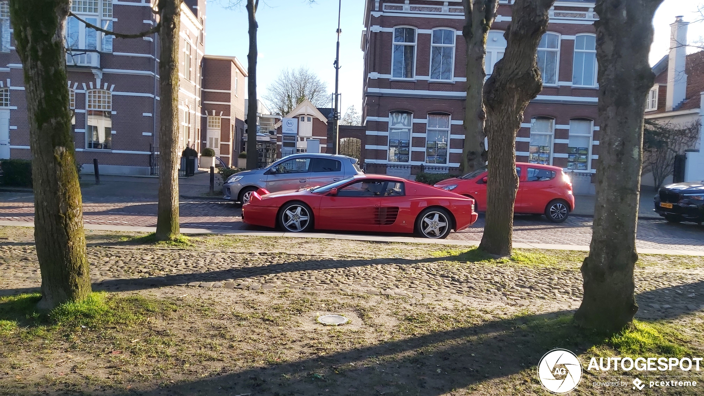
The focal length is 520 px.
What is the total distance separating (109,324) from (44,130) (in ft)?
6.03

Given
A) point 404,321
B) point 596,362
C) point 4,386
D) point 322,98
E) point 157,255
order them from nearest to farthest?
point 4,386, point 596,362, point 404,321, point 157,255, point 322,98

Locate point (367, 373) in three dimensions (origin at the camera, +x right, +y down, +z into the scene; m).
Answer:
(0.12, 1.33, 3.92)

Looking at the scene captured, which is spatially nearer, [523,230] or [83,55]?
[523,230]

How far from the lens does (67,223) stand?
4.72 metres

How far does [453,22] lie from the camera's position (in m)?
27.3

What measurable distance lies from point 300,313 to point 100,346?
1.82 meters

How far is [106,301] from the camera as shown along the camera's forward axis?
17.1 feet

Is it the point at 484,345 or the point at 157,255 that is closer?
the point at 484,345

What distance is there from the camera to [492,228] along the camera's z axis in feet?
26.6

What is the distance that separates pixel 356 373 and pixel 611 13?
3.72 m

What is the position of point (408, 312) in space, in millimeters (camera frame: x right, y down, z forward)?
(583, 1187, 5352)

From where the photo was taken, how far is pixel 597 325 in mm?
4559

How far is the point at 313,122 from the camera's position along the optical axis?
43188mm

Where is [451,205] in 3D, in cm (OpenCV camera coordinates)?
(210, 15, 1098)

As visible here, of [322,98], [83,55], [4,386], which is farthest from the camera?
[322,98]

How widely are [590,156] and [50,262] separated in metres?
29.0

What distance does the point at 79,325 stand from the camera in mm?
4629

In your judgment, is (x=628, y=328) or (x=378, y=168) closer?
(x=628, y=328)

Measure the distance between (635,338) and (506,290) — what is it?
2.06 meters

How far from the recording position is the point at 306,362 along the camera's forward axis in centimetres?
408

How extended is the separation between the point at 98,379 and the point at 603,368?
3849mm

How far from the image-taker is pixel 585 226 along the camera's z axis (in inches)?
582
